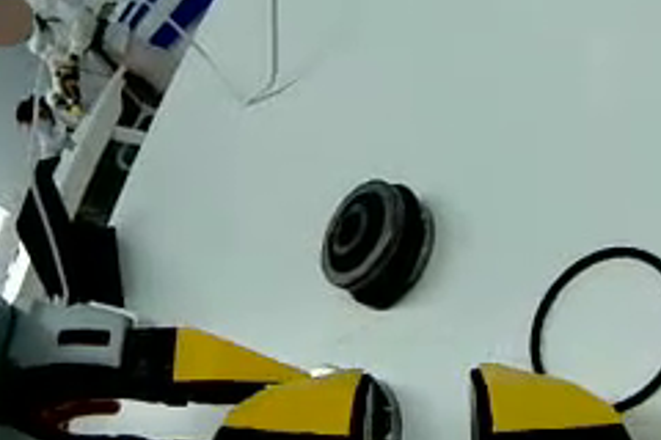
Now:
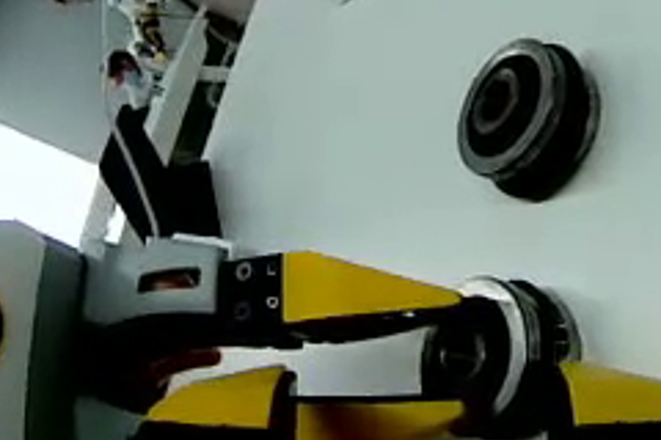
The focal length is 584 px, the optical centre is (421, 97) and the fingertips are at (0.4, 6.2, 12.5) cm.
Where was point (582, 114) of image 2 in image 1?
[416, 245]
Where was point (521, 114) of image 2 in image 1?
[368, 241]
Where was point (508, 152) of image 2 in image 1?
[356, 270]
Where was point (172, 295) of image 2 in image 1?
[85, 350]
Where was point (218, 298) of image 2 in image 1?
[123, 356]
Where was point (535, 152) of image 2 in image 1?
[376, 272]
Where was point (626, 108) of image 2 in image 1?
[450, 243]
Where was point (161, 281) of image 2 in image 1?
[76, 338]
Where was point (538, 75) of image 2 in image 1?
[383, 212]
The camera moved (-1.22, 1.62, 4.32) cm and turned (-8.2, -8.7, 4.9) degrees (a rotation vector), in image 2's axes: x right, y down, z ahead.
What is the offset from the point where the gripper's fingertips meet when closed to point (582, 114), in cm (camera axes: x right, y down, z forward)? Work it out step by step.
Match in image 1: (416, 245)
Lens distortion: small
Corrected for the turn = (416, 245) rotated by (8.2, 8.7, -4.9) degrees = (513, 156)
Shift in x = 513 − 582 = -69 px
Pixels from centre = 513 − 421 = 92 px
Depth = (focal length × move right − pixels from centre × move ahead) ÷ shift = (584 × (-1.22) − 92 × 4.32) ÷ (-69) = (-712.48 − 397.44) ÷ (-69) = -1109.92 ÷ (-69) = 16.1 cm
Right of the camera ≈ 4.6 cm
Down from the camera ≈ 0.5 cm
From the fingertips = (right, down, depth) − fingertips = (4.6, 0.5, 16.1) − (0.4, 6.2, 12.5) = (4.2, -5.7, 3.6) cm
Is that point where the fingertips would close? no
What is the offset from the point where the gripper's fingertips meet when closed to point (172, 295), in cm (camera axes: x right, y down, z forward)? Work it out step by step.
Match in image 1: (85, 350)
Lens distortion: too large to triangulate
Depth ≈ 15.2 cm
Right of the camera ≈ -7.2 cm
Down from the camera ≈ 5.8 cm
From the fingertips = (right, down, depth) − fingertips = (-7.2, 5.8, 15.2) − (0.4, 6.2, 12.5) = (-7.6, -0.4, 2.7) cm
Is that point where the fingertips would close? no
